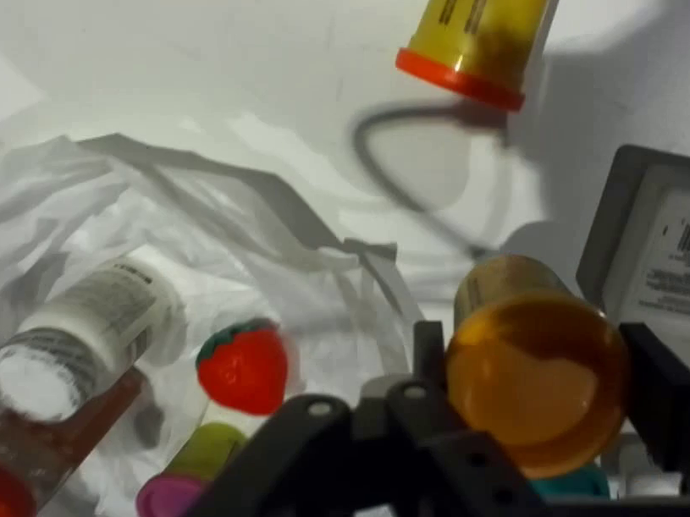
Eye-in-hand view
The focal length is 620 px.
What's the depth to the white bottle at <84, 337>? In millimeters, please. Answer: 268 mm
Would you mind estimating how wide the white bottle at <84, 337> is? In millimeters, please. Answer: 45 mm
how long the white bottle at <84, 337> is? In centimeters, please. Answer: 8.9 cm
